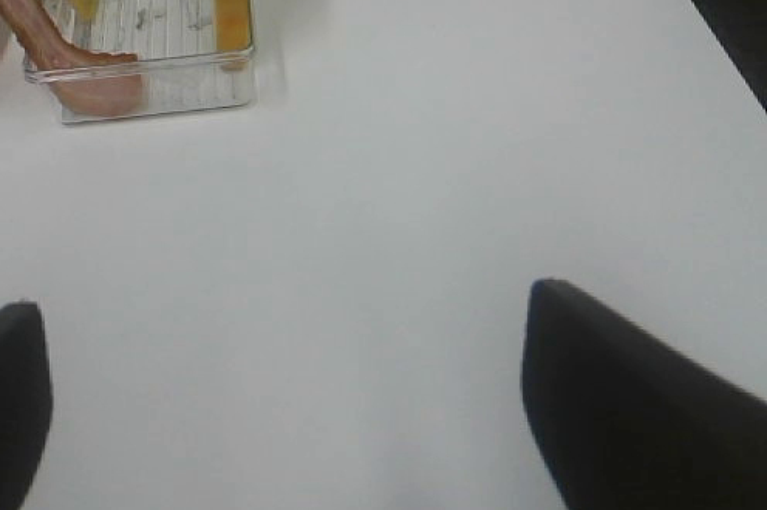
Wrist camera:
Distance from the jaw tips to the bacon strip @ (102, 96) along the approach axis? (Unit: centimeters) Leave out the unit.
34.1

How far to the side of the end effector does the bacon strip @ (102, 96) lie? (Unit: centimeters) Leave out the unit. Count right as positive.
-9.7

